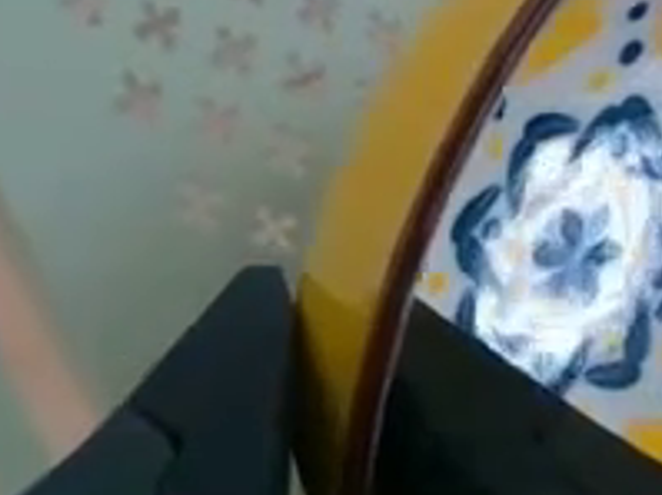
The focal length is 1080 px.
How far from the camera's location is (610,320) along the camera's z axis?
15.2cm

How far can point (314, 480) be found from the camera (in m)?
0.09

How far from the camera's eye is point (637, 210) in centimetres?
15.1

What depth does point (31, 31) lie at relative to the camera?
13.3cm

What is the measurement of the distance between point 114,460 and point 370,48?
0.325ft

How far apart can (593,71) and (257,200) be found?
0.151 feet

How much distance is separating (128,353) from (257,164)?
3.1cm

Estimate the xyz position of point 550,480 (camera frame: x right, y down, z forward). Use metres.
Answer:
(0.013, 0.014, 0.068)

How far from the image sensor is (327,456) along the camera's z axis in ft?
0.28

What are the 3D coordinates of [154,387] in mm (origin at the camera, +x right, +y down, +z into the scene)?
(-13, 10, 79)

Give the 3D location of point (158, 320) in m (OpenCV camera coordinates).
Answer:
(-0.022, 0.009, 0.135)

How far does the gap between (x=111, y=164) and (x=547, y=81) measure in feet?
0.18

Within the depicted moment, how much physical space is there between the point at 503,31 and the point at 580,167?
0.06 metres

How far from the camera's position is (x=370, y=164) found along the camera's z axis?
95 millimetres

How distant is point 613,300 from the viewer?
15.2 centimetres

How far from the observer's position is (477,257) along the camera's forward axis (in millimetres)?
141

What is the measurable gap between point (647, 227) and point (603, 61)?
1.04 inches

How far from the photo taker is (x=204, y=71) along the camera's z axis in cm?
14.3
